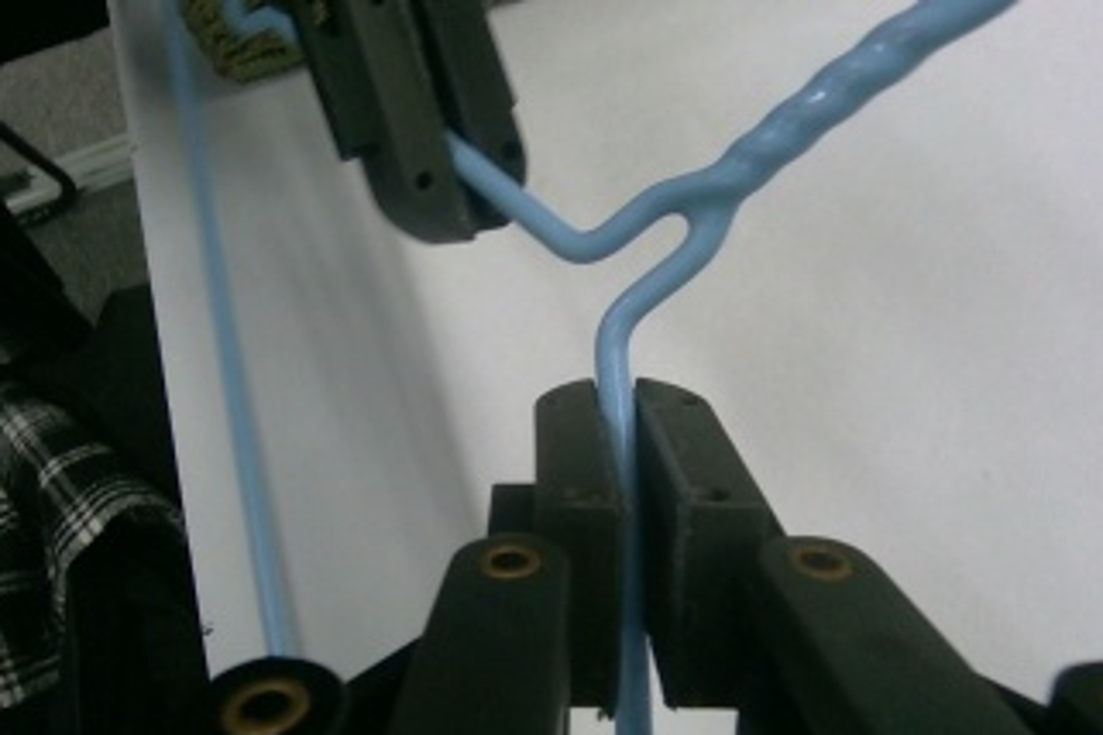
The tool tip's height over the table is 4.4 in.
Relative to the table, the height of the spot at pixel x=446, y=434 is 0.0 in.
